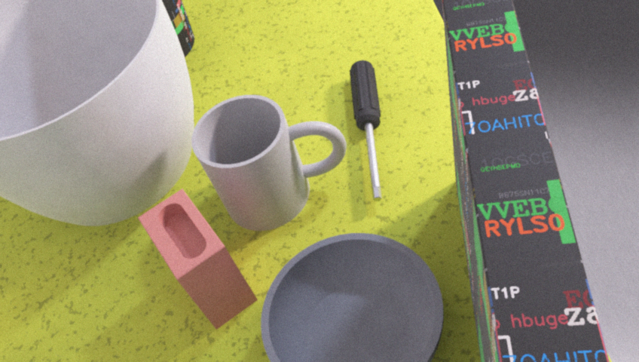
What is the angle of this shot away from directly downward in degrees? 40 deg.
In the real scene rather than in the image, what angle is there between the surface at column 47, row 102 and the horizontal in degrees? 71 deg.
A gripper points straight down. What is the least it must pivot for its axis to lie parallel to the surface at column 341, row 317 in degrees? 90 deg.
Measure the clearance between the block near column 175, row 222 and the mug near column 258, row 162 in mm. 22 mm.
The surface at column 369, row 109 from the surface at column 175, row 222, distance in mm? 179 mm.
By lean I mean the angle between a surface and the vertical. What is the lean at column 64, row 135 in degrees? 0 deg.
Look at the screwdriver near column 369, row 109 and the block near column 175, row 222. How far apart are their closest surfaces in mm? 109 mm.
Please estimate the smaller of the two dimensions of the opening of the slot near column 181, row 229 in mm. 17 mm.
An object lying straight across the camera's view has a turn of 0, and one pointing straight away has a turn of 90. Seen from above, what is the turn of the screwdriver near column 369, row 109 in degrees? 88 deg.
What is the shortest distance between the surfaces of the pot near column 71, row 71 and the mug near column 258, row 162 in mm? 25 mm.
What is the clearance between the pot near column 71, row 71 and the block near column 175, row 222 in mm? 48 mm.
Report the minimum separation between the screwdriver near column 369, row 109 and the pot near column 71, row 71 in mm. 131 mm.
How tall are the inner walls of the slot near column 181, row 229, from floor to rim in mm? 12 mm.
